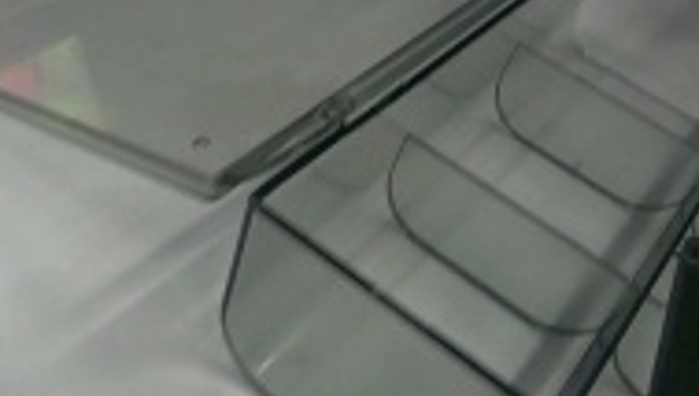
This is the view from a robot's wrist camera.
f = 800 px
Query: Camera distance of the box @ 530,260?
Result: 20.2 cm
Query: does the camera sit more than 10 cm from pixel 515,5
Answer yes or no.
Result: yes
Query: How far is the box @ 530,260 away from pixel 257,272?
Result: 8.9 cm
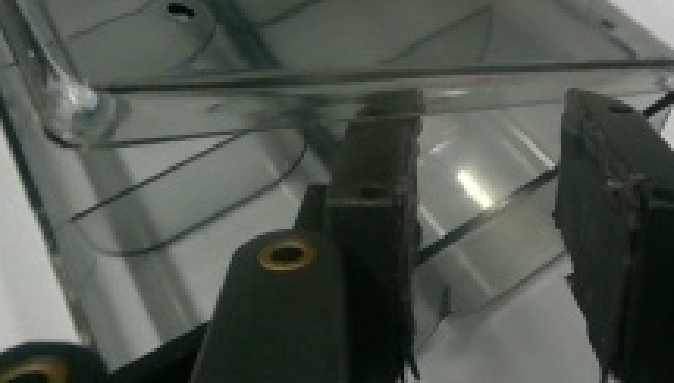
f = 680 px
Query: Camera distance of pixel 330,277?
Result: 7.3 cm
Query: does the camera sit more than 20 cm from pixel 481,302
Answer yes or no.
Result: no
Query: How far is pixel 481,302 away from pixel 321,149?
Result: 6.1 cm
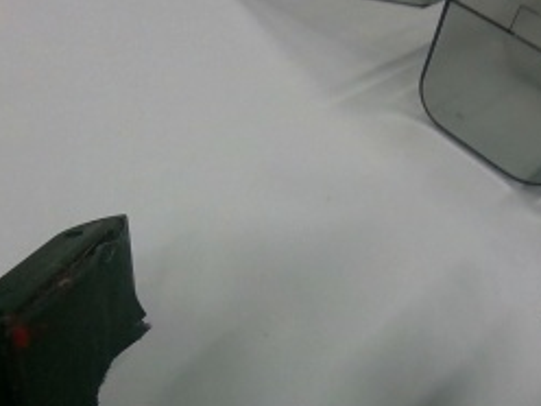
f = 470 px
Query: Camera distance of pixel 53,27?
Result: 19.6 cm
Query: does the camera sit more than 30 cm from pixel 271,40
Answer yes or no.
Result: no
Query: How far is pixel 42,140 away from pixel 160,190?
Result: 4.4 cm
